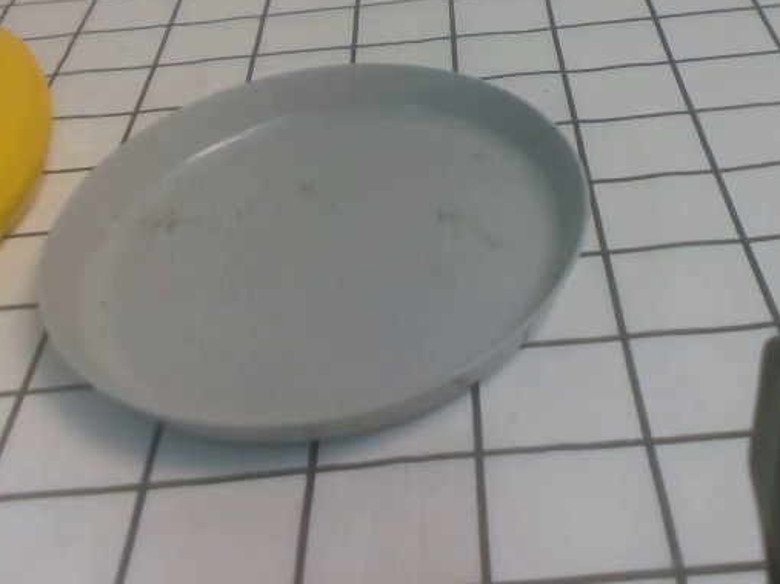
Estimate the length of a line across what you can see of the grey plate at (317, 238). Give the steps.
Actual span ≈ 18.4 cm
Edge pixels: (39, 288), (587, 220)
Apparent span = √((587 - 39)² + (288 - 220)²) = 552 px
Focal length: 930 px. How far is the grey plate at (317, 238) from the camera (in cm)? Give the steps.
Depth = focal length · actual span / apparent span = 930 · 18.4 / 552 = 31.0 cm
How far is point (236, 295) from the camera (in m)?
0.321
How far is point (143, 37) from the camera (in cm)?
47.3
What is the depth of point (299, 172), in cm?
36.9
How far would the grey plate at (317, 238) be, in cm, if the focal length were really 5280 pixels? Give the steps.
Depth = focal length · actual span / apparent span = 5280 · 18.4 / 552 = 176.0 cm
